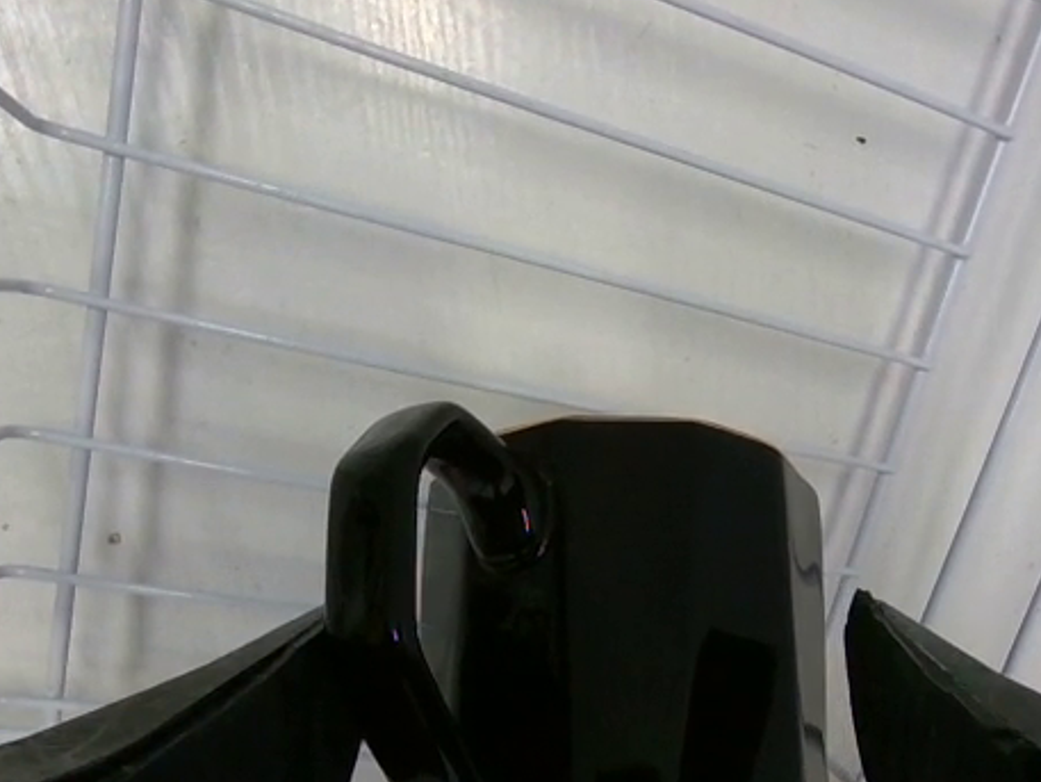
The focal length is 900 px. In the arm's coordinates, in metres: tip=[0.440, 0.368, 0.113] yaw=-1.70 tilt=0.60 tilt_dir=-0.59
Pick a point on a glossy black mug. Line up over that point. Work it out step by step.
Glossy black mug: at (600, 737)
Spot straight below the gripper: (608, 617)
Gap right in the image ~ -0.005 m
Gap up in the image ~ -0.017 m
Image right, in the arm's axes = (cos(yaw), sin(yaw)) = (cos(-1.70), sin(-1.70)) = (-0.129, -0.992)
Image up, in the arm's axes = (-sin(yaw), cos(yaw)) = (0.992, -0.129)
Move = gap right * image right + gap up * image up = -0.005 * (-0.129, -0.992) + (-0.017) * (0.992, -0.129) = (-0.016, 0.007) m
Goal = tip + move = (0.440, 0.368) + (-0.016, 0.007) = (0.424, 0.375) m
Distance to move = sqrt((-0.016)**2 + 0.007**2) = 0.017 m
Lined up before the move (within 0.02 m)? 0.017 < 0.02, so yes
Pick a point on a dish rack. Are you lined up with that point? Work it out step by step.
Dish rack: at (730, 197)
Spot straight below the gripper: (608, 617)
Gap right in the image ~ 0.057 m
Gap up in the image ~ 0.065 m
Image right, in the arm's axes = (cos(yaw), sin(yaw)) = (cos(-1.70), sin(-1.70)) = (-0.129, -0.992)
Image up, in the arm's axes = (-sin(yaw), cos(yaw)) = (0.992, -0.129)
Move = gap right * image right + gap up * image up = 0.057 * (-0.129, -0.992) + 0.065 * (0.992, -0.129) = (0.057, -0.065) m
Goal = tip + move = (0.440, 0.368) + (0.057, -0.065) = (0.497, 0.303) m
Distance to move = sqrt(0.057**2 + (-0.065)**2) = 0.086 m
Lined up (within 0.02 m)? 0.086 >= 0.02, so no
